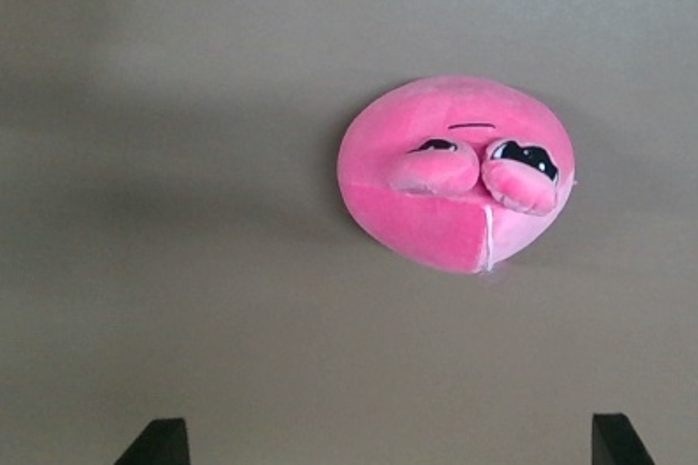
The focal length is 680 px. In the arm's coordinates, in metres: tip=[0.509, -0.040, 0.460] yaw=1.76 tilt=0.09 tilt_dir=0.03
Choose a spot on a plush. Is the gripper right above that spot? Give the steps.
Plush: pixel (453, 164)
Where the gripper would land: (420, 185)
Error right in the picture: about 0.021 m
Error up in the picture: about 0.013 m
Picture right, in the arm's axes = (cos(yaw), sin(yaw)) = (cos(1.76), sin(1.76)) = (-0.188, 0.982)
Picture up, in the arm's axes = (-sin(yaw), cos(yaw)) = (-0.982, -0.188)
Move = error right * picture right + error up * picture up = 0.021 * (-0.188, 0.982) + 0.013 * (-0.982, -0.188) = (-0.017, 0.018) m
Goal = tip + move = (0.509, -0.040) + (-0.017, 0.018) = (0.492, -0.022) m
Distance to move = sqrt((-0.017)^2 + 0.018^2) = 0.025 m
Lined up (within 0.02 m)? 0.025 >= 0.02, so no
